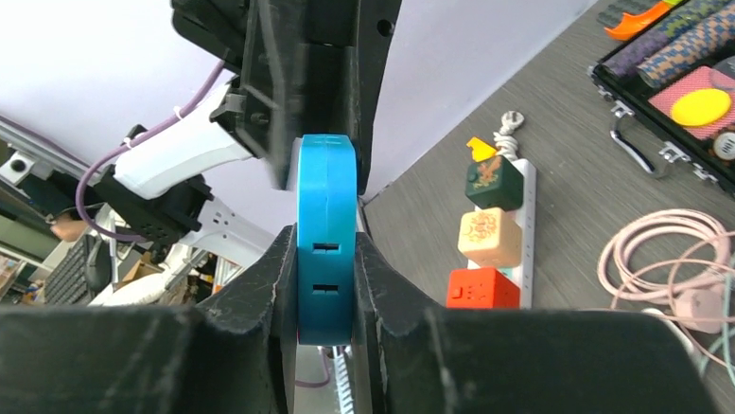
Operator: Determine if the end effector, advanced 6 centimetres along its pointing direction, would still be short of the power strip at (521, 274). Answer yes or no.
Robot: Yes
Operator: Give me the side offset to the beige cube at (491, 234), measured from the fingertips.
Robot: Estimate: 18.7 centimetres to the right.
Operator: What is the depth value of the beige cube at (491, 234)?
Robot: Estimated at 48.6 centimetres.
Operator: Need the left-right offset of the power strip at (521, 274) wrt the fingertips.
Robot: It comes to 22.9 centimetres to the right.
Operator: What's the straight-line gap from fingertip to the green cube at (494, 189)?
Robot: 42.8 centimetres away.
